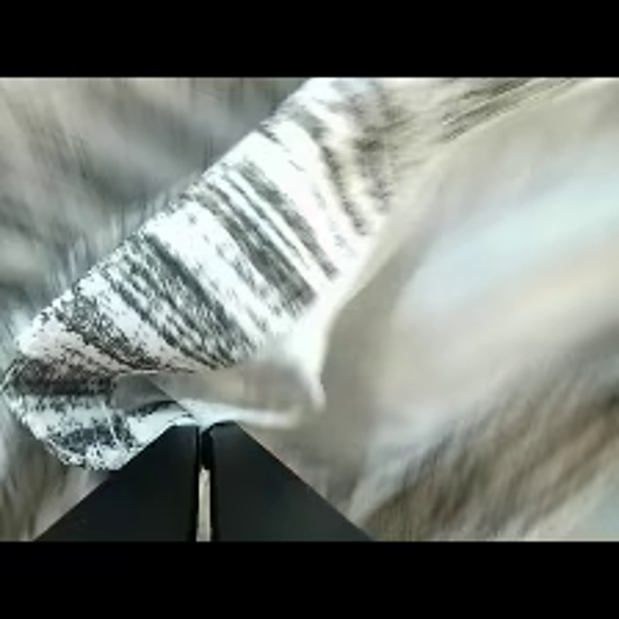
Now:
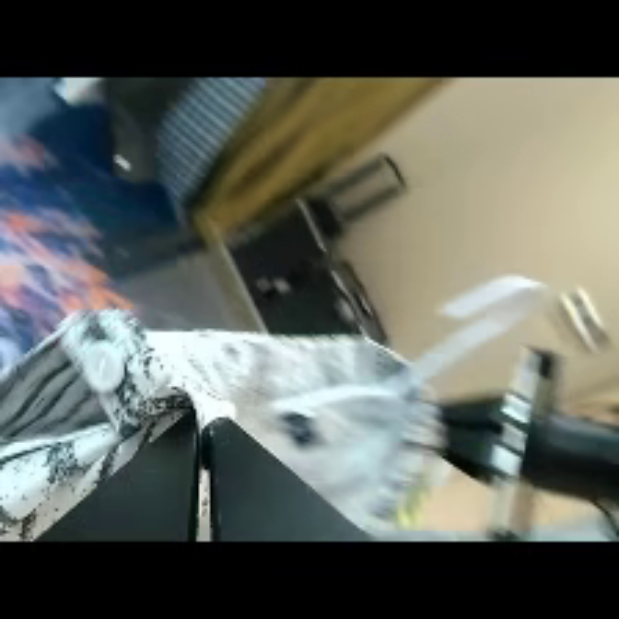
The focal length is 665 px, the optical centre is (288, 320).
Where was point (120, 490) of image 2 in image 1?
on the gripper
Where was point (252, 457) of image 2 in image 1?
on the gripper
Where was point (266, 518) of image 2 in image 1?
on the gripper
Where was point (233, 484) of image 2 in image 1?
on the gripper
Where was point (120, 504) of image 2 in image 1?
on the gripper
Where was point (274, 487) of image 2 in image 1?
on the gripper
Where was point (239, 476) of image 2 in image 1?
on the gripper
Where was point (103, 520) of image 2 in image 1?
on the gripper
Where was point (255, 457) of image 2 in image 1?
on the gripper
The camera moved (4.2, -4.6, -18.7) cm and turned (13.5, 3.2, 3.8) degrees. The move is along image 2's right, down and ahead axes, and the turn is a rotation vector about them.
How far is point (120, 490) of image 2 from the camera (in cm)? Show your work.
In image 1: it moves with the camera, so can't triangulate
Estimated depth ≈ 11.3 cm
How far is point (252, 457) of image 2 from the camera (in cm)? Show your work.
In image 1: it moves with the camera, so can't triangulate
Estimated depth ≈ 13.1 cm
